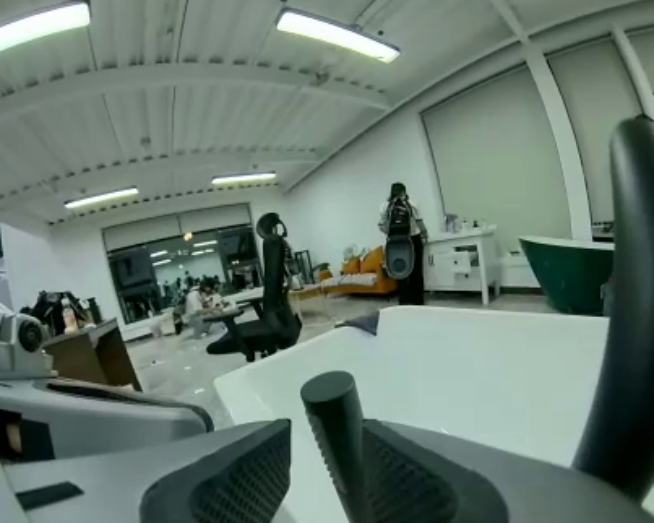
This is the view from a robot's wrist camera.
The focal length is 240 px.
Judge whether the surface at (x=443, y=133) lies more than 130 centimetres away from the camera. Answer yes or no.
yes

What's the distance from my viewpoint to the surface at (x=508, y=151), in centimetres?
242.2 centimetres

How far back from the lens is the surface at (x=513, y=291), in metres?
2.507 metres

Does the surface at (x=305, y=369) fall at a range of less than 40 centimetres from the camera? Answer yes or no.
no

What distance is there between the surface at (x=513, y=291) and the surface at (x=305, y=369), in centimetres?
292.5 centimetres

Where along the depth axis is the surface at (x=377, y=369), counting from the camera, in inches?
31.2 inches

